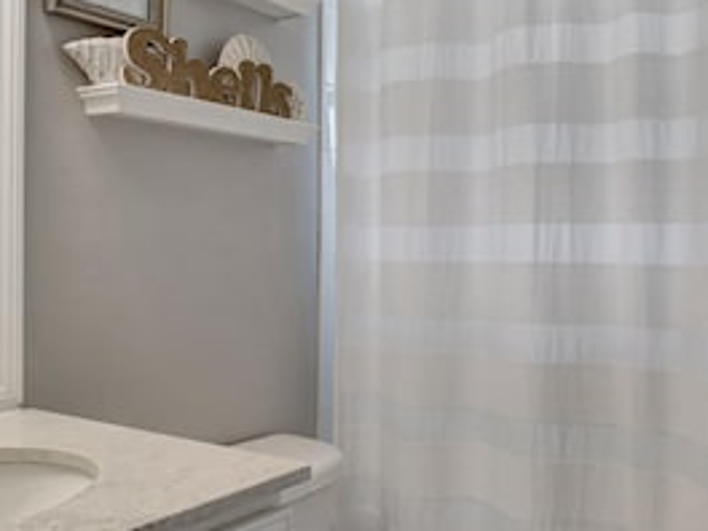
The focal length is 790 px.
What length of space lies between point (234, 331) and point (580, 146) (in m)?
0.80

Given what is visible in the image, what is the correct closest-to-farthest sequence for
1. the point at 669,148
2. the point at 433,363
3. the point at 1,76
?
the point at 1,76
the point at 669,148
the point at 433,363

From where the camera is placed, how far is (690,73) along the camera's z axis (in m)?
1.43

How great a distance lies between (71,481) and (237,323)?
716mm

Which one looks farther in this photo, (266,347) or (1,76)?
(266,347)

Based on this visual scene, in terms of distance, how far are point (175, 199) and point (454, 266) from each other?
23.7 inches

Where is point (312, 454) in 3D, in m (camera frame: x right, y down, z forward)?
(-0.08, 0.38, 1.60)

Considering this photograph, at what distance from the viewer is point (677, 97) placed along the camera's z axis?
1450mm

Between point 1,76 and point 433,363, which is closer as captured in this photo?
point 1,76

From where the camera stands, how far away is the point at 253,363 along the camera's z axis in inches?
67.3

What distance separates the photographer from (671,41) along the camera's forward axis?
1460 millimetres

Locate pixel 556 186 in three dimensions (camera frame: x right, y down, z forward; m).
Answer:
(0.41, -0.16, 1.58)

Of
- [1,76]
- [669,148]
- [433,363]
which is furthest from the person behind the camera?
[433,363]

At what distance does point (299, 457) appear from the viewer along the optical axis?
1.58 metres

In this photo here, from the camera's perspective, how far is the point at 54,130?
4.28 ft

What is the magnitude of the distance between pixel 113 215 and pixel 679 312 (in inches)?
41.0

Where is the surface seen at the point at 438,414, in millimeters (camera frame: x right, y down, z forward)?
(190, 326, 1748)

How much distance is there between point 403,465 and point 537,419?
0.34 meters

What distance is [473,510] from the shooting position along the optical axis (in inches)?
67.6

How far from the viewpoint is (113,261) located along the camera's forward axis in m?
1.41

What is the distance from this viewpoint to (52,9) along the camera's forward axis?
1.27 meters

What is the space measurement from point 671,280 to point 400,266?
58 centimetres
